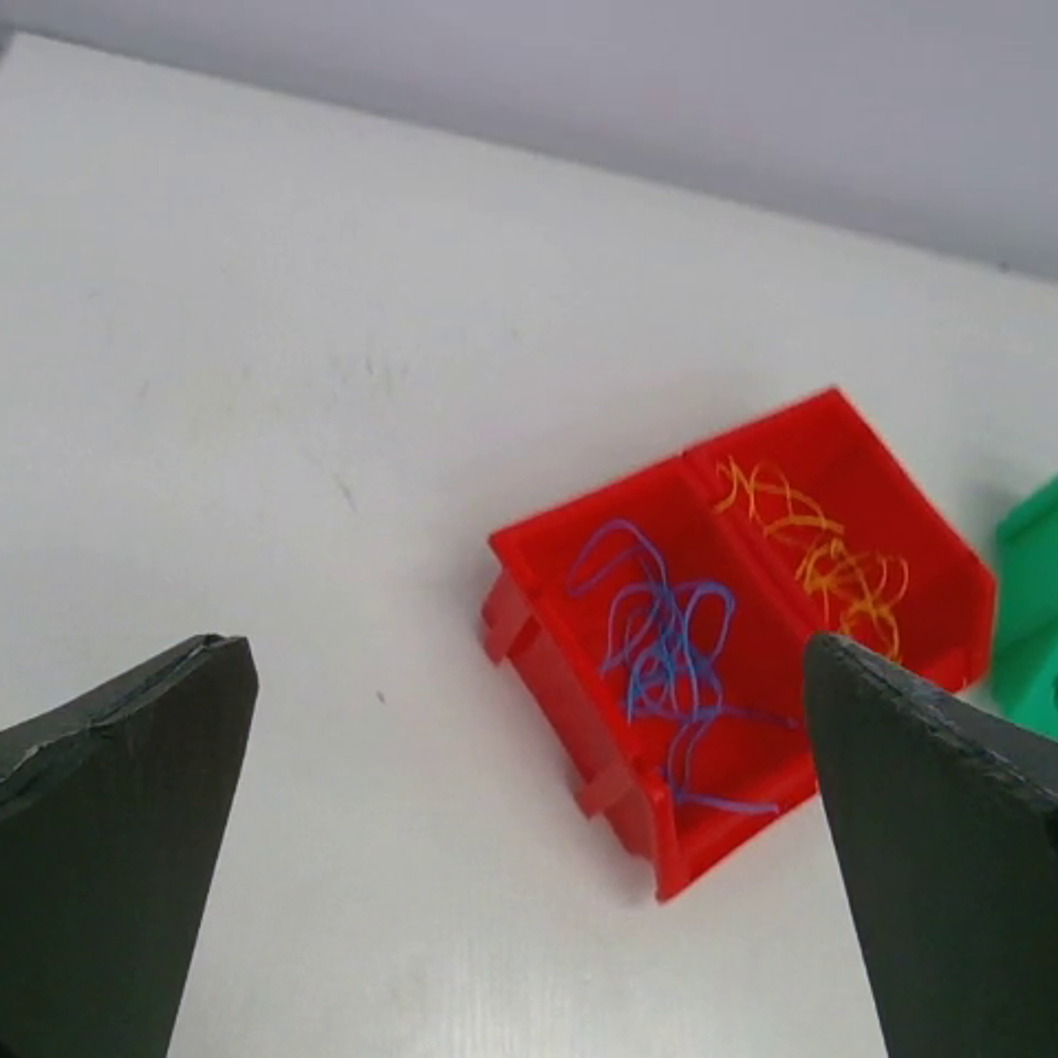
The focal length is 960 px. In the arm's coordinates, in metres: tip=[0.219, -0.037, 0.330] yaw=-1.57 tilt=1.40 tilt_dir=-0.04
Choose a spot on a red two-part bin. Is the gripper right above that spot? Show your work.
Red two-part bin: pixel (704, 505)
Spot straight below the gripper: (353, 934)
Offset right in the image ~ 0.151 m
Offset up in the image ~ 0.200 m
Image right, in the arm's axes = (cos(yaw), sin(yaw)) = (cos(-1.57), sin(-1.57)) = (0.001, -1.000)
Image up, in the arm's axes = (-sin(yaw), cos(yaw)) = (1.000, 0.001)
Move = offset right * image right + offset up * image up = 0.151 * (0.001, -1.000) + 0.200 * (1.000, 0.001) = (0.200, -0.151) m
New position = tip + move = (0.219, -0.037) + (0.200, -0.151) = (0.419, -0.188) m
Length of the move = sqrt(0.200**2 + (-0.151)**2) = 0.251 m
Lined up (within 0.02 m)? 0.251 >= 0.02, so no
